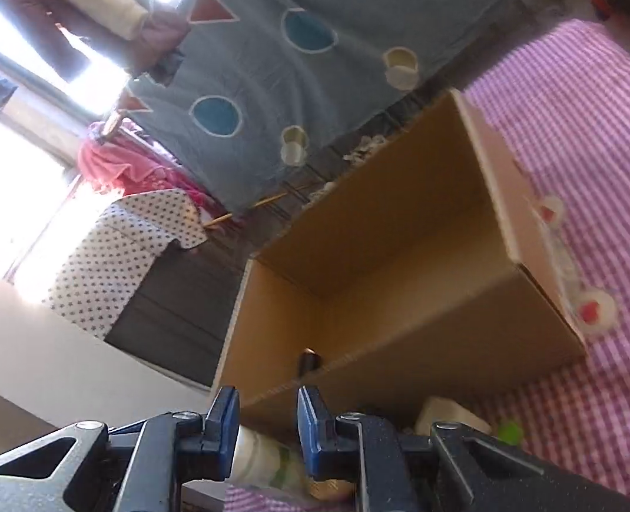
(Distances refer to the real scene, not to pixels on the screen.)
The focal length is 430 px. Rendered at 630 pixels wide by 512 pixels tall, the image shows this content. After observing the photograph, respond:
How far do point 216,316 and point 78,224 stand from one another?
34.68 inches

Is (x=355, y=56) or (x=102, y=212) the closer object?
(x=102, y=212)

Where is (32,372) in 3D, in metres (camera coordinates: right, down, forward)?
(-0.663, 0.267, 0.860)

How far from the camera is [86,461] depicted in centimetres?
6.5

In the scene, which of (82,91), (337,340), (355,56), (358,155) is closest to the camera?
(337,340)

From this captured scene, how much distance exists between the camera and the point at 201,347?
4.360 ft

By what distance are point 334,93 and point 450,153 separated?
1288mm

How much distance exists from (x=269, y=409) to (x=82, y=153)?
1958mm

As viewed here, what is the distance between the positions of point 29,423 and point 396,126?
158.5 cm

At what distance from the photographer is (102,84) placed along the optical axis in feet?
6.095

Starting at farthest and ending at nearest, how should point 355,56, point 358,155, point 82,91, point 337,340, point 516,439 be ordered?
point 82,91
point 358,155
point 355,56
point 337,340
point 516,439

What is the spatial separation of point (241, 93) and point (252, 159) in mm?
298

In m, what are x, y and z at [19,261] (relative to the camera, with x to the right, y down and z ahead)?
(-1.197, -0.002, 1.514)

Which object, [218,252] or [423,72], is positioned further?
[218,252]

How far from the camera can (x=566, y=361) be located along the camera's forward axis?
23.8 cm

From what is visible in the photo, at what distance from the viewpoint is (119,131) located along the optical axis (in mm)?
1815

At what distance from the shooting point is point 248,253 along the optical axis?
2016 millimetres

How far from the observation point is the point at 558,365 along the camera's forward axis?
24.2cm

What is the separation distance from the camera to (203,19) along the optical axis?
1.404 metres

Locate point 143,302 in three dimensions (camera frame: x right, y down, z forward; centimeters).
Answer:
(-51.0, 13.4, 124.9)

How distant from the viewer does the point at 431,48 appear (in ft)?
4.546

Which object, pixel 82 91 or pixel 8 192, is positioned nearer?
pixel 8 192

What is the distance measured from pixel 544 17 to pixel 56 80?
2.237 m
